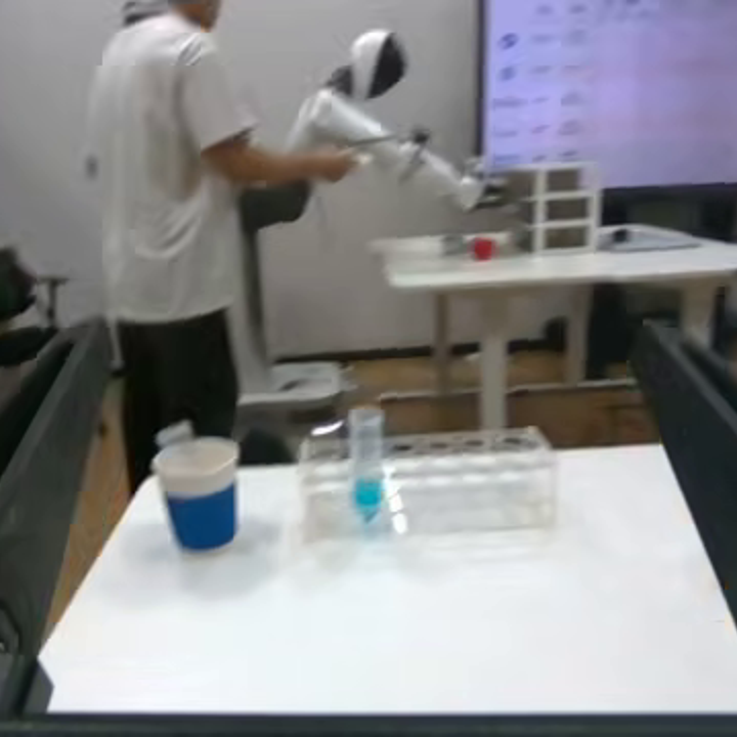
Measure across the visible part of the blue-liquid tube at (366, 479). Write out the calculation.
Real size ~ 10.8 cm
Edge pixels: (366, 408), (366, 521)
Size in the image = 521 - 408 = 113 px
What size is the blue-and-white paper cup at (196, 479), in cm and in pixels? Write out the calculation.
Real size ~ 10.0 cm
Edge pixels: (196, 441), (196, 549)
Size in the image = 549 - 441 = 108 px
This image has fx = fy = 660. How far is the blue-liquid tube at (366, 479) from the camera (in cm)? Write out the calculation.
Distance = focal length * real size / size in the image = 660 * 10.8 / 113 = 63.1 cm
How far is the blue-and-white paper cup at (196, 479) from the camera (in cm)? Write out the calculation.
Distance = focal length * real size / size in the image = 660 * 10.0 / 108 = 61.1 cm
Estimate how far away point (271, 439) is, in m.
2.301
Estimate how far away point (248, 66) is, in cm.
317.1
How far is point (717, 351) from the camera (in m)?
3.377
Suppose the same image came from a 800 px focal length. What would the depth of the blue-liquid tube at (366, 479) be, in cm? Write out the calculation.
Distance = focal length * real size / size in the image = 800 * 10.8 / 113 = 76.5 cm
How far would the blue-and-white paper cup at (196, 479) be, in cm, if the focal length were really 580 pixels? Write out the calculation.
Distance = focal length * real size / size in the image = 580 * 10.0 / 108 = 53.7 cm
